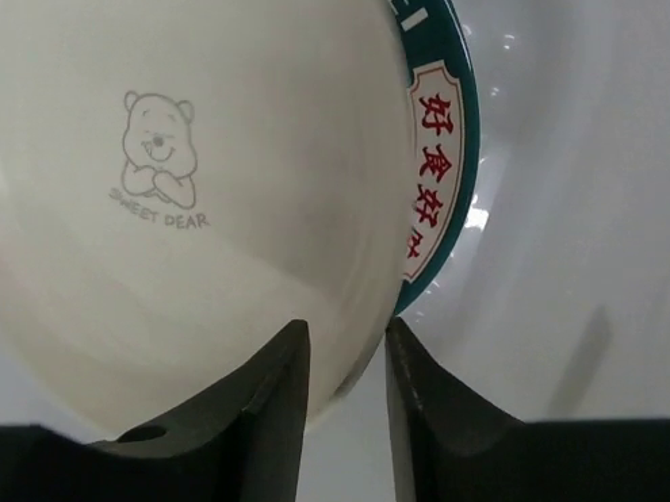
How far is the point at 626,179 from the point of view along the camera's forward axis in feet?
0.66

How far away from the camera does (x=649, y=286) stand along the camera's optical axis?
0.703 feet

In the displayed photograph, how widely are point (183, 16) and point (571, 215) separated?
0.16 meters

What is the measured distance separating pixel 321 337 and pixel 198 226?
0.200ft

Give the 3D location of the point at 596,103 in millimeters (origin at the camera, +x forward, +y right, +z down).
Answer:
(192, 96, -54)

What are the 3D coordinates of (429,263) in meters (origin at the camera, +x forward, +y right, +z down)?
(0.166, 0.030, 0.004)

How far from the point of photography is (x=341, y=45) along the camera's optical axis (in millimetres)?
155

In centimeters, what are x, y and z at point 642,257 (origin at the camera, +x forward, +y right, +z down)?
(21.0, 12.5, 0.3)

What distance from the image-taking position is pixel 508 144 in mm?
206

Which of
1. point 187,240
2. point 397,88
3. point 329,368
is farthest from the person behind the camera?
point 187,240

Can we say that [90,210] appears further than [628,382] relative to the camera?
No

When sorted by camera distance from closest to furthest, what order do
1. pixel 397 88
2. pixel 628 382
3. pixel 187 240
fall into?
pixel 397 88 → pixel 187 240 → pixel 628 382

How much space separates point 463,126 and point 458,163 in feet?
0.04

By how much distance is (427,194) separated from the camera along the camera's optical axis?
162 millimetres

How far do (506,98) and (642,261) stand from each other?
0.09 metres

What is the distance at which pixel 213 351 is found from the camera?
204 mm

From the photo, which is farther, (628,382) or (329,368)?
(628,382)

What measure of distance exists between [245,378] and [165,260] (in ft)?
0.38

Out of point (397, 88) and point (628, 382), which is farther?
point (628, 382)

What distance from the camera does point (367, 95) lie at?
15.8 centimetres

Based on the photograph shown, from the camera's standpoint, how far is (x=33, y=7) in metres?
0.18

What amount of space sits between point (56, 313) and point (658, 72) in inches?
9.45

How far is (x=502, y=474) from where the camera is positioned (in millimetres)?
35
